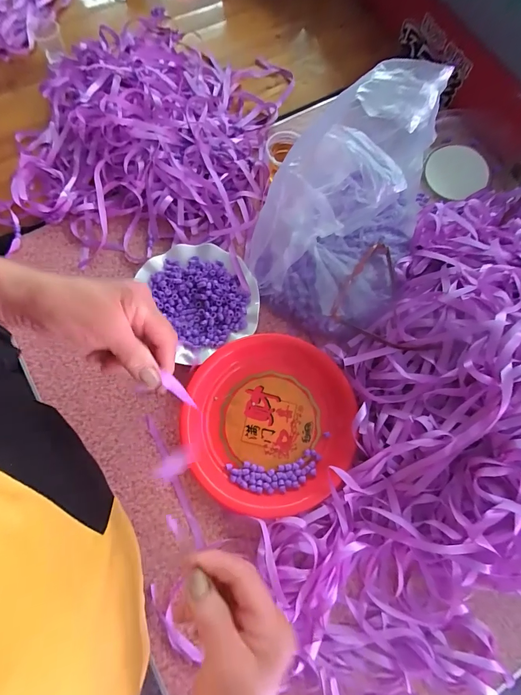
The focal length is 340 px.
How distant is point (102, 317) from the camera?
257 millimetres

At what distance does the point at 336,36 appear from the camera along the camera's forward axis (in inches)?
30.19

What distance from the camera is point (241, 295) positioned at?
1.659ft

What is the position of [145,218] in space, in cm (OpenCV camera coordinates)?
(-18.3, -20.6, 54.5)

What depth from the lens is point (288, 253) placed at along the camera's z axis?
464mm

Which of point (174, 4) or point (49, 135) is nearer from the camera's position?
point (49, 135)

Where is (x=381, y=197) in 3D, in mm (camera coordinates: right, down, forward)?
(150, -185, 421)

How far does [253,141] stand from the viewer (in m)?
0.602

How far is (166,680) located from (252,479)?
0.796 feet

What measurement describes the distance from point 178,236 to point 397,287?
34.5 centimetres

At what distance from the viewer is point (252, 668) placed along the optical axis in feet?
0.724

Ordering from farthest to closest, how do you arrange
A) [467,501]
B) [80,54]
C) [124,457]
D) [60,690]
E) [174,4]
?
[174,4]
[80,54]
[124,457]
[467,501]
[60,690]

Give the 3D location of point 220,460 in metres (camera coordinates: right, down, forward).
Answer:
(-0.054, 0.151, 0.459)

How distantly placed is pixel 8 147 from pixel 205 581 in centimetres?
73.2

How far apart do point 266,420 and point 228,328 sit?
0.141m

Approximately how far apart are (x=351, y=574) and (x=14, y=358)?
0.442 metres

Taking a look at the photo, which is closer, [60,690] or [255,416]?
[60,690]

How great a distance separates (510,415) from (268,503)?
11.62 inches

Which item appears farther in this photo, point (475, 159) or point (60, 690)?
point (475, 159)

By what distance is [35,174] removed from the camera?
0.560 m

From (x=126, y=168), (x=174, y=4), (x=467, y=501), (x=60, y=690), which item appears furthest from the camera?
(x=174, y=4)

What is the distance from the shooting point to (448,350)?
16.55 inches

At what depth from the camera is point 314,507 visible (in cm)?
42.8
